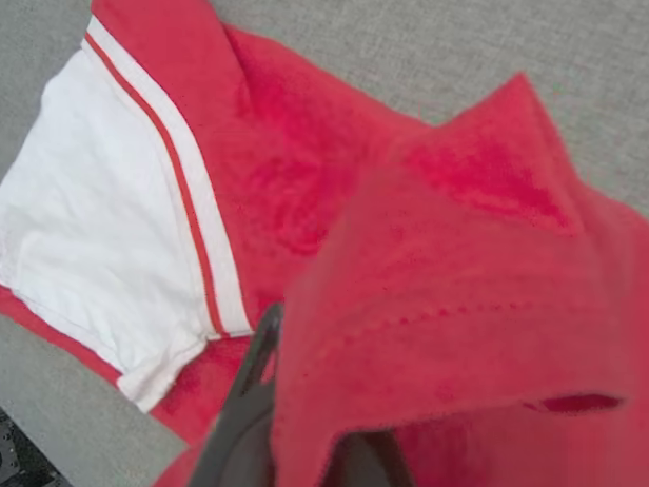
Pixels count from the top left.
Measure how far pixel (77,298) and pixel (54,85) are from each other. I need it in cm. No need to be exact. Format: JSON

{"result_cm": 10}

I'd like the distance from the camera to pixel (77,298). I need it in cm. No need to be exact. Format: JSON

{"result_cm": 21}

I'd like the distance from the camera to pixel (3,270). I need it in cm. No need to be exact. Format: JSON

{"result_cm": 23}

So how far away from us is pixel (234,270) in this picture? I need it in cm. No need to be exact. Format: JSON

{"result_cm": 18}

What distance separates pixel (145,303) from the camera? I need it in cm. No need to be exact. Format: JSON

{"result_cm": 20}

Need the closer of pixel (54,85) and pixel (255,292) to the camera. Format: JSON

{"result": "pixel (255,292)"}

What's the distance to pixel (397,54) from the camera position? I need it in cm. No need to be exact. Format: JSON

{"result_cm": 19}

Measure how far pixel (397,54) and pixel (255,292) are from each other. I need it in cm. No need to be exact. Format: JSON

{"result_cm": 10}

